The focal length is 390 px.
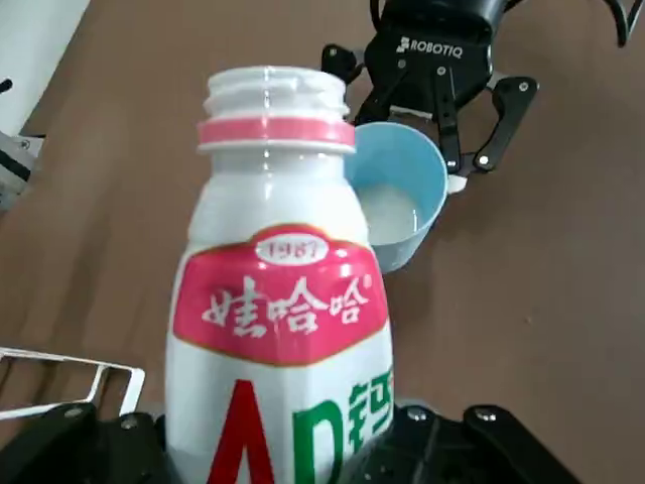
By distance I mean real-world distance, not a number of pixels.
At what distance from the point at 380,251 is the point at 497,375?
116 millimetres

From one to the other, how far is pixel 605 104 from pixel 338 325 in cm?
34.9

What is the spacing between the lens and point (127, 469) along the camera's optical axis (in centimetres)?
8.6

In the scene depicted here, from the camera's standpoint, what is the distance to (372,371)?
9.4 cm

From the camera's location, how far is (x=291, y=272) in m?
0.08

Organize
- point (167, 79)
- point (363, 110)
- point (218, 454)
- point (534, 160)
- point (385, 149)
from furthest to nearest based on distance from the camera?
point (167, 79) > point (534, 160) > point (363, 110) > point (385, 149) > point (218, 454)

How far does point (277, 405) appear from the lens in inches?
3.25

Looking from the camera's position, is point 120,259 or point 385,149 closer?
point 385,149

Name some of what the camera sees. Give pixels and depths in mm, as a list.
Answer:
- bottle (279,333): 82 mm

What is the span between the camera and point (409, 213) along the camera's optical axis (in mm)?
260

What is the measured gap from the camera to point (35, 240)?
0.32 metres

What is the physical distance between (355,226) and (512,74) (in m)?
0.32

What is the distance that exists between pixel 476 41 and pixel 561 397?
0.23 m

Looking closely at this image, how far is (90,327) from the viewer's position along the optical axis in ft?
0.94

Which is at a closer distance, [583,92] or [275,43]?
[583,92]

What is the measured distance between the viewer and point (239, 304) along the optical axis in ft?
0.27

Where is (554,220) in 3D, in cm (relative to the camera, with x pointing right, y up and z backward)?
(16.8, 2.0, -28.4)

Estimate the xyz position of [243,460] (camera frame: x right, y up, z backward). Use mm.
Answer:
(-18, -46, -84)
